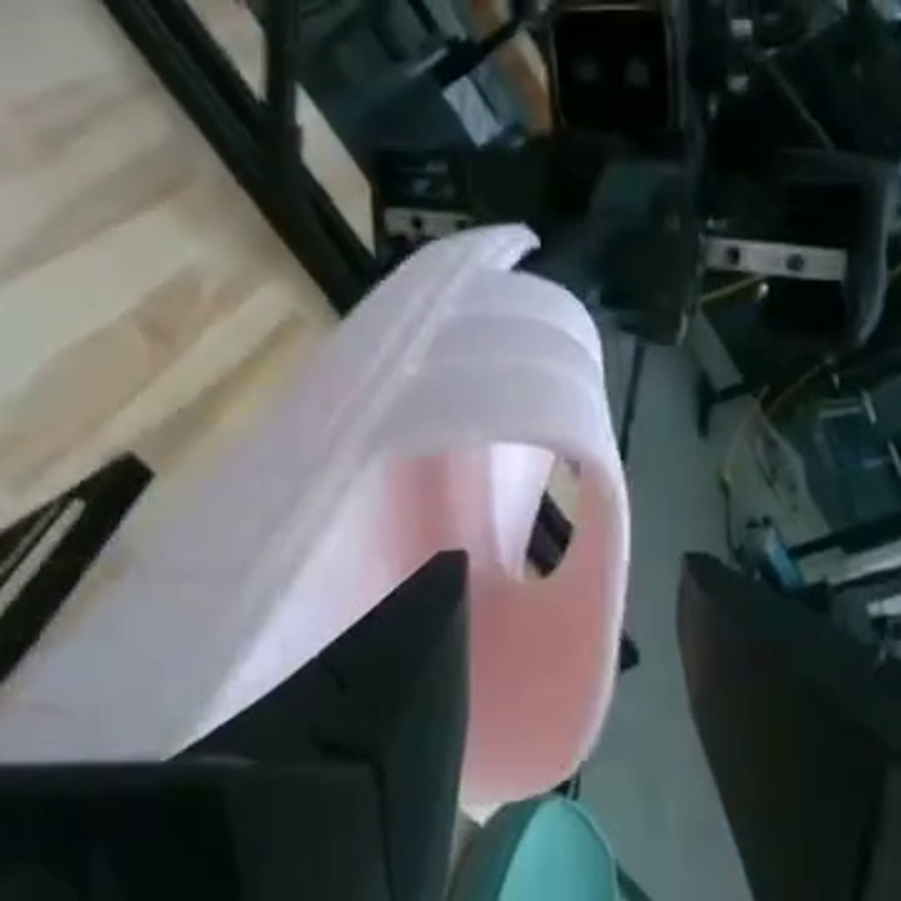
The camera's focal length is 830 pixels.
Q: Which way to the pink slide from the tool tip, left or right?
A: left
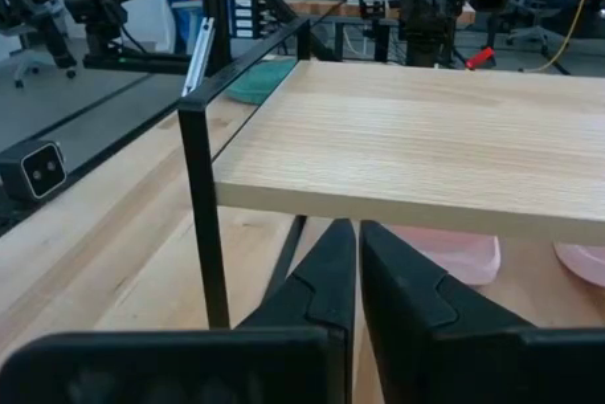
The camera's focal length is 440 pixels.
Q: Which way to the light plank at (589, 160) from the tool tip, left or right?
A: right
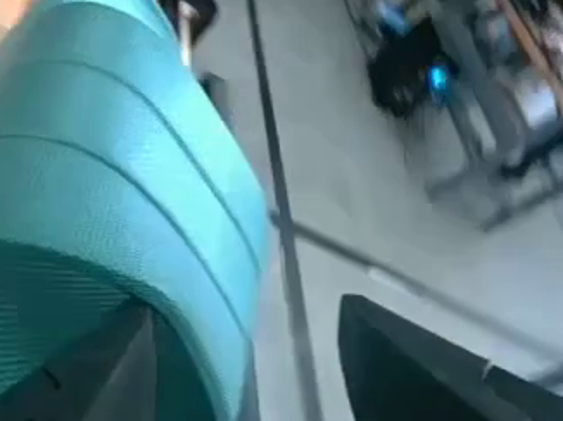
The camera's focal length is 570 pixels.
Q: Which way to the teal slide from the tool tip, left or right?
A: left
